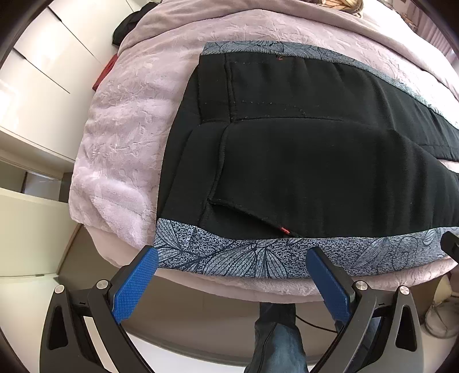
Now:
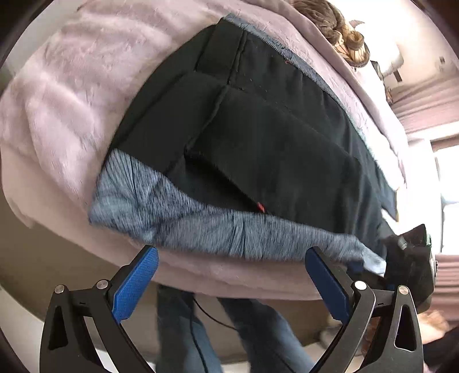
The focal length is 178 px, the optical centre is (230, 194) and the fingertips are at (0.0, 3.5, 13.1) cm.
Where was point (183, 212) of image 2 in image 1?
[216, 249]
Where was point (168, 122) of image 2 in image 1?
[188, 184]
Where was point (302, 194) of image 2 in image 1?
[327, 201]
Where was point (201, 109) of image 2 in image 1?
[210, 162]
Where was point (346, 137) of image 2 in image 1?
[380, 100]
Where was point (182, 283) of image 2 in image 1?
[245, 296]
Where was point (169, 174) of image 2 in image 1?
[200, 224]
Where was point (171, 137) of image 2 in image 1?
[194, 196]
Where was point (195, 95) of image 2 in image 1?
[202, 152]
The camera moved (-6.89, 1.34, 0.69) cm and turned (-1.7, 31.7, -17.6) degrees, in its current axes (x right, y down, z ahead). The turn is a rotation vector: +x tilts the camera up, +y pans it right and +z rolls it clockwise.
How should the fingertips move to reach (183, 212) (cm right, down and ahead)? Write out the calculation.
Same point in image 1: (216, 249)
Lens distortion: small
Without the rotation = (216, 249) rotated by (1.7, -31.7, 17.6) degrees = (80, 231)
Parallax in x = 80 - 183 = -103 px
Pixels from centre = 80 - 230 = -150 px
Depth = (focal length * move right - pixels from centre * move ahead) / parallax = (178 * (-6.89) - (-150) * 0.69) / (-103) = (-1226.42 - (-103.5)) / (-103) = -1122.92 / (-103) = 10.9 cm
Right of the camera = (x - centre x) * depth / focal length = (183 - 230) * 10.9 / 178 = -2.9 cm
Down from the camera = (y - centre y) * depth / focal length = (212 - 194) * 10.9 / 178 = 1.1 cm
From the fingertips = (right, down, depth) - fingertips = (-2.9, 1.1, 10.9) - (0.0, 3.5, 13.1) = (-2.9, -2.4, -2.2) cm
If I closed now, would that point be between the fingertips? no
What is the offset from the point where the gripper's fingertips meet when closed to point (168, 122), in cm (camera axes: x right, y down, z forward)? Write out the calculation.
Same point in image 1: (188, 184)
Lens distortion: noticeable, but triangulation still works here
Without the rotation = (188, 184) rotated by (1.7, -31.7, 17.6) degrees = (63, 138)
Parallax in x = 63 - 168 = -105 px
Pixels from centre = 63 - 230 = -167 px
Depth = (focal length * move right - pixels from centre * move ahead) / parallax = (178 * (-6.89) - (-167) * 0.69) / (-105) = (-1226.42 - (-115.23)) / (-105) = -1111.19 / (-105) = 10.6 cm
Right of the camera ≈ -4.2 cm
Down from the camera ≈ -4.8 cm
From the fingertips = (right, down, depth) - fingertips = (-4.2, -4.8, 10.6) - (0.0, 3.5, 13.1) = (-4.2, -8.3, -2.5) cm
If I closed now, would that point be between the fingertips? no
